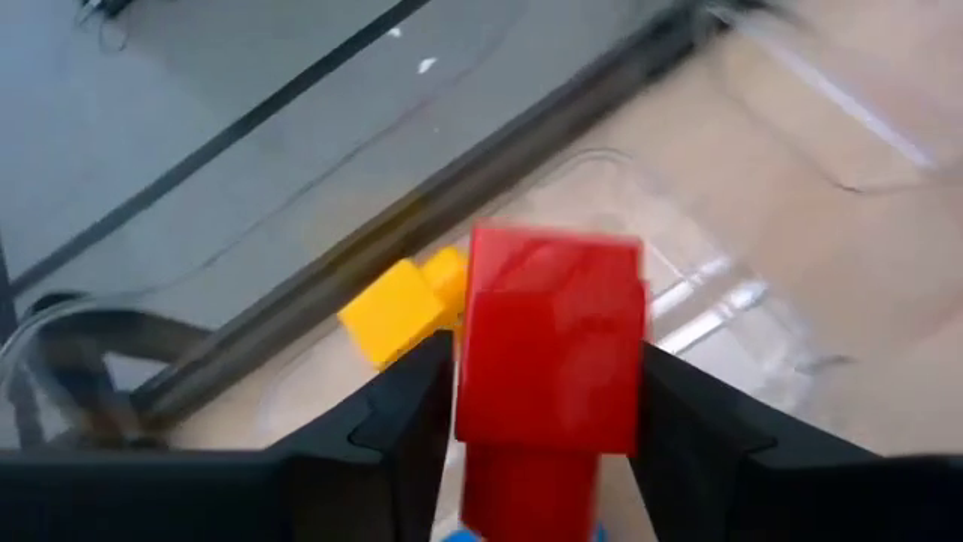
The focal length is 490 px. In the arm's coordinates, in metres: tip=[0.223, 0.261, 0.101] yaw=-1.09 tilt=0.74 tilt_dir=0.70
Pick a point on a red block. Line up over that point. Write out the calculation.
Red block: at (557, 292)
Where the gripper would land: (530, 360)
Offset right in the image: about 0.008 m
Offset up in the image: about 0.006 m
Image right, in the arm's axes = (cos(yaw), sin(yaw)) = (cos(-1.09), sin(-1.09)) = (0.462, -0.887)
Image up, in the arm's axes = (-sin(yaw), cos(yaw)) = (0.887, 0.462)
Move = offset right * image right + offset up * image up = 0.008 * (0.462, -0.887) + 0.006 * (0.887, 0.462) = (0.009, -0.004) m
Target = tip + move = (0.223, 0.261) + (0.009, -0.004) = (0.232, 0.257) m
Distance to move = sqrt(0.009^2 + (-0.004)^2) = 0.010 m
Lined up already (within 0.02 m)? 0.010 < 0.02, so yes
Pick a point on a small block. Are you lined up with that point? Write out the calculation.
Small block: at (396, 313)
Where the gripper would land: (530, 360)
Offset right in the image: about -0.062 m
Offset up in the image: about 0.036 m
Image right, in the arm's axes = (cos(yaw), sin(yaw)) = (cos(-1.09), sin(-1.09)) = (0.462, -0.887)
Image up, in the arm's axes = (-sin(yaw), cos(yaw)) = (0.887, 0.462)
Move = offset right * image right + offset up * image up = -0.062 * (0.462, -0.887) + 0.036 * (0.887, 0.462) = (0.003, 0.072) m
Target = tip + move = (0.223, 0.261) + (0.003, 0.072) = (0.226, 0.333) m
Distance to move = sqrt(0.003^2 + 0.072^2) = 0.072 m
Lined up (within 0.02 m)? 0.072 >= 0.02, so no
